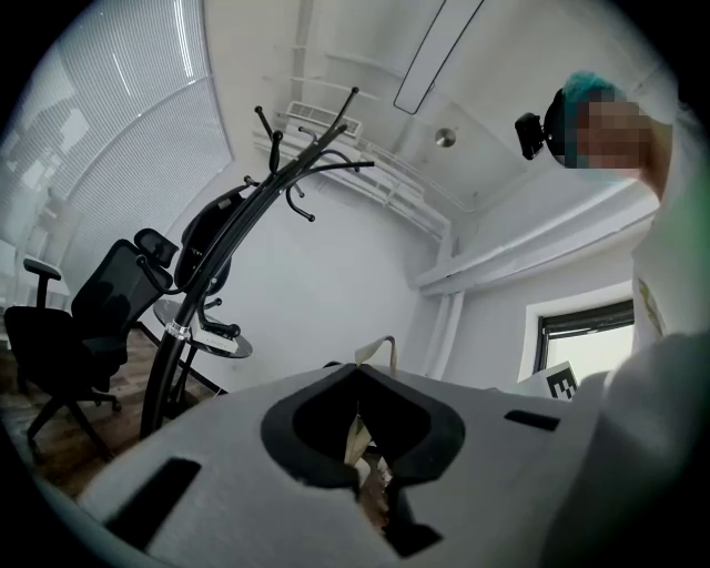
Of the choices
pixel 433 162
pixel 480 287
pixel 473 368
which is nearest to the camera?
pixel 473 368

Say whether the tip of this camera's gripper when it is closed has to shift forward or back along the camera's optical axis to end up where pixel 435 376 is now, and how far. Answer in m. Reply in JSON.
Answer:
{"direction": "forward", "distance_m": 1.187}

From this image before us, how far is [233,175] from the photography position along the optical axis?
169.0 cm

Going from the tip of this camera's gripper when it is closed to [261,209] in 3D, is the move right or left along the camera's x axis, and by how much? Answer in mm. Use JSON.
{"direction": "left", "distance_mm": 211}

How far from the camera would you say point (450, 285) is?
152.6 centimetres

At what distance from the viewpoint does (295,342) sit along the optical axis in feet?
5.040

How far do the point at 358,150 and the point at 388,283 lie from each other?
1579 mm

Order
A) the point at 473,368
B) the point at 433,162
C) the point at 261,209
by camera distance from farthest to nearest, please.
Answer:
1. the point at 433,162
2. the point at 473,368
3. the point at 261,209

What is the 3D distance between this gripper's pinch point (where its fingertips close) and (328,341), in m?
1.618

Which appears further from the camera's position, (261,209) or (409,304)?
(409,304)

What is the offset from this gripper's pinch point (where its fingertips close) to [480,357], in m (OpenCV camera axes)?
(1.014, 0.567, 1.002)

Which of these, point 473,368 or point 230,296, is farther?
point 230,296

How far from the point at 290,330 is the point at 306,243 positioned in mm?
963

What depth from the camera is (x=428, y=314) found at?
191.7 cm

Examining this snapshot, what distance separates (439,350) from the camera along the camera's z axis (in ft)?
4.684

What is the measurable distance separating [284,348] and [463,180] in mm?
2789

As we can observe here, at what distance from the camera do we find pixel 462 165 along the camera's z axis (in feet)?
5.032

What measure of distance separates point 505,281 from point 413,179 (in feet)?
5.072

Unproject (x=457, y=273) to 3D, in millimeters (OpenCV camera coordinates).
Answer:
(967, -81, 1445)

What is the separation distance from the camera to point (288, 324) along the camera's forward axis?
5.139 ft

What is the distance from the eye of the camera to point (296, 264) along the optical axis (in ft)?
5.736

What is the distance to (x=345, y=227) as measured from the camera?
200.7cm

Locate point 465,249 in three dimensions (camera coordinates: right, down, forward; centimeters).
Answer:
(127.8, -38.4, 173.1)

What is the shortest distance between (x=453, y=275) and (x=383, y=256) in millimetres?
831

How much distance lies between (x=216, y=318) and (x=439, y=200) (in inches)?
115.43

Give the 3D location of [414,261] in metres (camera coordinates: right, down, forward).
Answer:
(0.759, -0.268, 2.088)

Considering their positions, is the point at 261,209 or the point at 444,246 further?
the point at 444,246
